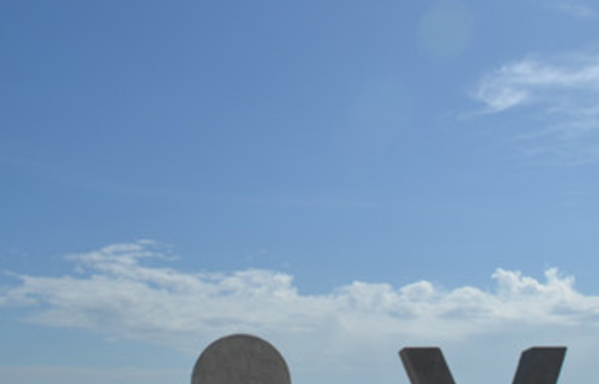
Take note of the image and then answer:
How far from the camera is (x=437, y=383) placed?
1274 cm

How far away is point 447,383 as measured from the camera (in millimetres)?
12745

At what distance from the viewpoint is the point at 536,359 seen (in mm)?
12759

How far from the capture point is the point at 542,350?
12792 mm
